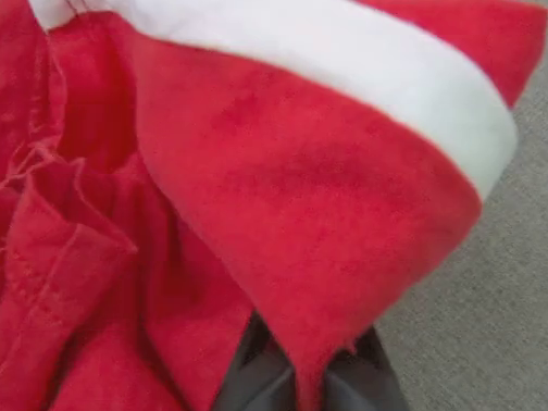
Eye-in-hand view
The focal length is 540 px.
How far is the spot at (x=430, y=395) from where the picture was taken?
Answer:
That's 19.3 cm.
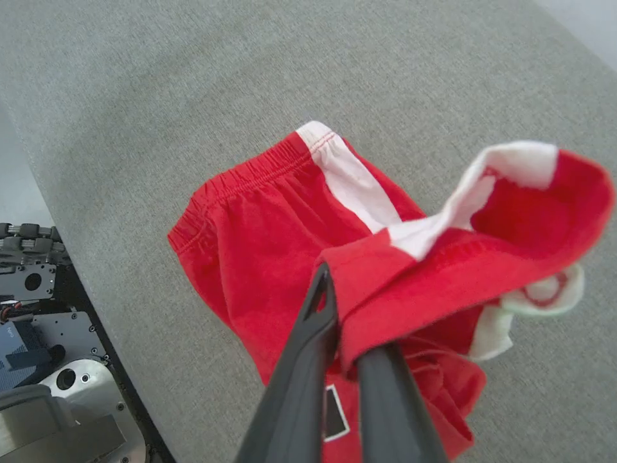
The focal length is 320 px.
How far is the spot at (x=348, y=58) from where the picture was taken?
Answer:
That's 26.2 cm.
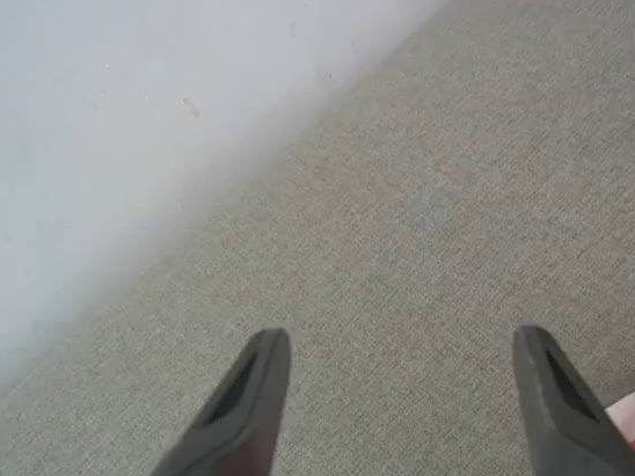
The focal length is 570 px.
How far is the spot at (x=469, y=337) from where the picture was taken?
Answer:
That's 27.4 cm.
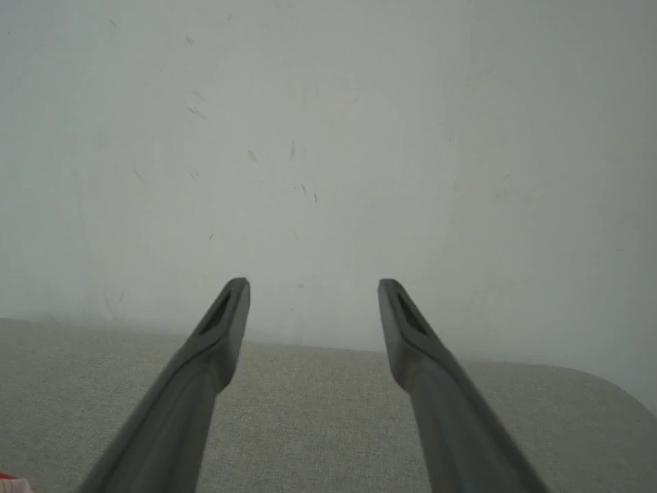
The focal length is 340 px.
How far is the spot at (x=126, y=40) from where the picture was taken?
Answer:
That's 46.5 cm.
